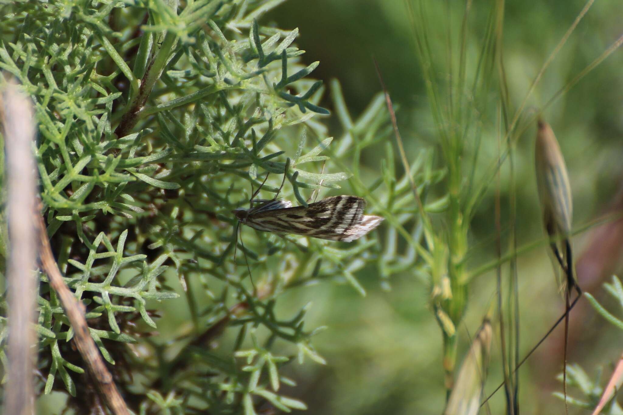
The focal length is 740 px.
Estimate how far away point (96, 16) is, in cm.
7.9
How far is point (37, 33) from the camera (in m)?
0.084
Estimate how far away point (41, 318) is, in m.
0.081
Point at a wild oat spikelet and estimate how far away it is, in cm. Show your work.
Pixel: (554, 196)
Opposite edges: (542, 120), (569, 289)
Apparent size = sqrt((569 - 542)^2 + (289 - 120)^2) = 171 px
Real size ≈ 2.0 cm
Depth = focal length * real size / apparent size = 740 * 2.0 / 171 = 8.7 cm
